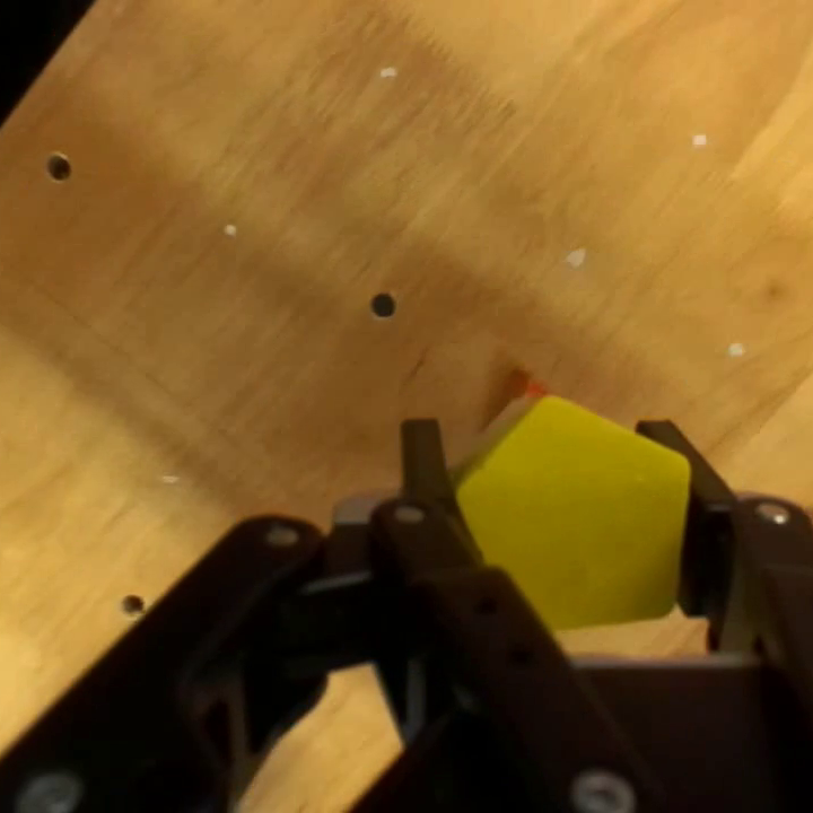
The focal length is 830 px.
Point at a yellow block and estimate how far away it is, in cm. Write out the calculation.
Pixel: (571, 487)
Edge pixels: (462, 468), (678, 571)
Apparent size = sqrt((678 - 462)**2 + (571 - 468)**2) = 239 px
True size ~ 4.1 cm
Depth = focal length * true size / apparent size = 830 * 4.1 / 239 = 14.2 cm
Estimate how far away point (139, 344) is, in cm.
31.9
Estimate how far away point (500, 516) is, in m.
0.143
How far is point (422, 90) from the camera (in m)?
0.309
